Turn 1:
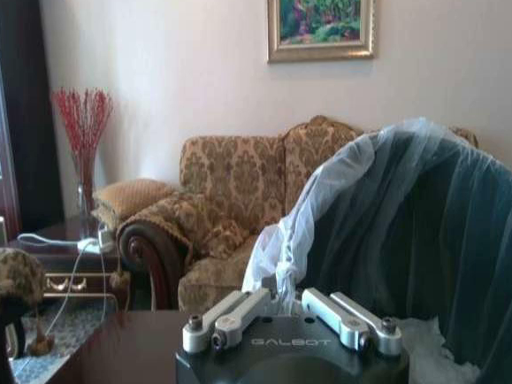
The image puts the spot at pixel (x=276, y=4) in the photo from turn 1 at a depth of 2.13 metres.
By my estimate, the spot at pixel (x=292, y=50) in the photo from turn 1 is 2.17 metres from the camera.
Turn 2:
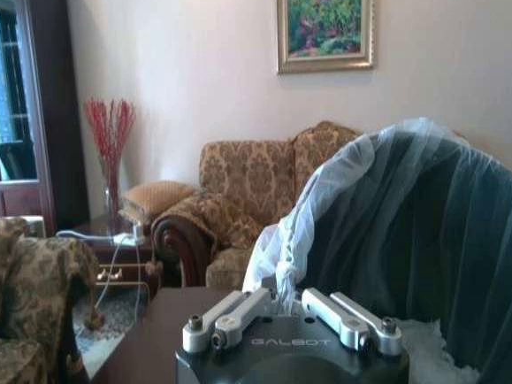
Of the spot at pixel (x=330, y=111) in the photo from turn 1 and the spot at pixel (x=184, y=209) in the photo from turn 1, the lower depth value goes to the spot at pixel (x=184, y=209) in the photo from turn 1.
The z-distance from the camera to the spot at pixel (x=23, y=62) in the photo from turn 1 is 2.17 metres.
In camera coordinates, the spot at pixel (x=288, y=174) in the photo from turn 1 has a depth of 1.99 metres.
